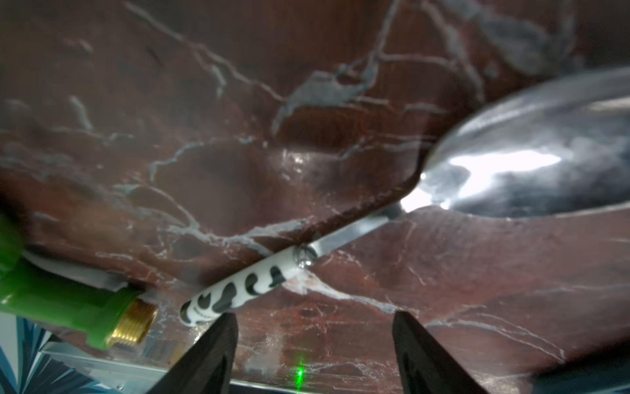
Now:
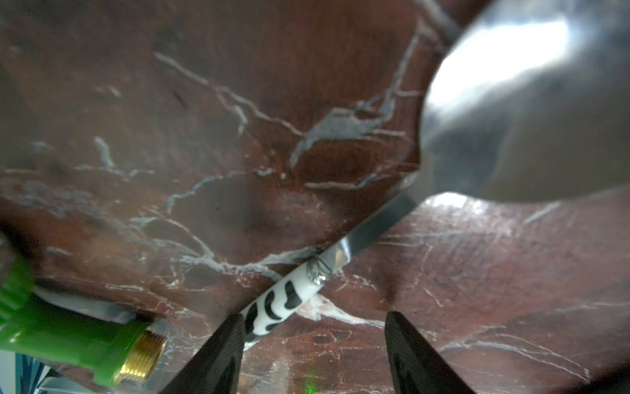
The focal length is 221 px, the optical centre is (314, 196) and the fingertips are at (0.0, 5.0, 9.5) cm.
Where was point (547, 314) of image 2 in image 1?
[526, 295]
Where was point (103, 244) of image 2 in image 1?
[89, 211]
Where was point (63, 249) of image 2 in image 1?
[50, 214]
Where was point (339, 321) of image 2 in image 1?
[325, 296]
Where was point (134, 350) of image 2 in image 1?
[125, 317]
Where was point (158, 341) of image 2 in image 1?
[149, 309]
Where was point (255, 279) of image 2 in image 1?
[241, 252]
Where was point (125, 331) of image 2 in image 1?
[117, 298]
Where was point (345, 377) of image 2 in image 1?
[331, 350]
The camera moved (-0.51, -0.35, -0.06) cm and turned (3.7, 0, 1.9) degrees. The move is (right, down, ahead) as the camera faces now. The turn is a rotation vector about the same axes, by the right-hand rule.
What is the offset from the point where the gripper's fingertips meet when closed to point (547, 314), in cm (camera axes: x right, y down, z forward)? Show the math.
In image 1: (526, 295)
Lens distortion: small
With the camera's turn undone = (526, 295) rotated by (-3.7, 0, -1.9) degrees = (536, 305)
Disparity in x = 536 - 547 = -11 px
Pixels from centre = 536 - 314 = 222 px
Depth = (focal length * move right - pixels from centre * move ahead) / disparity = (221 * (-0.51) - 222 * (-0.06)) / (-11) = (-112.71 - (-13.32)) / (-11) = -99.39 / (-11) = 9.0 cm
Right of the camera ~ 9.5 cm
Down from the camera ~ 4.5 cm
From the fingertips = (right, down, depth) - fingertips = (9.5, 4.5, 9.0) - (0.0, 5.0, 9.5) = (9.5, -0.5, -0.5) cm
Between the fingers? no
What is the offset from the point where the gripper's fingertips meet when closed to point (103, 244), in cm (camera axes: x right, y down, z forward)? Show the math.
In image 1: (89, 211)
Lens distortion: small
With the camera's turn undone = (89, 211) rotated by (-3.7, 0, -1.9) degrees = (88, 233)
Disparity in x = 88 - 103 = -15 px
Pixels from centre = 88 - 314 = -226 px
Depth = (focal length * move right - pixels from centre * move ahead) / disparity = (221 * (-0.51) - (-226) * (-0.06)) / (-15) = (-112.71 - 13.56) / (-15) = -126.27 / (-15) = 8.4 cm
Right of the camera = (x - centre x) * depth / focal length = (103 - 314) * 8.4 / 221 = -8.0 cm
Down from the camera = (y - centre y) * depth / focal length = (244 - 196) * 8.4 / 221 = 1.8 cm
From the fingertips = (right, down, depth) - fingertips = (-8.0, 1.8, 8.4) - (0.0, 5.0, 9.5) = (-8.0, -3.2, -1.1) cm
Between the fingers? no
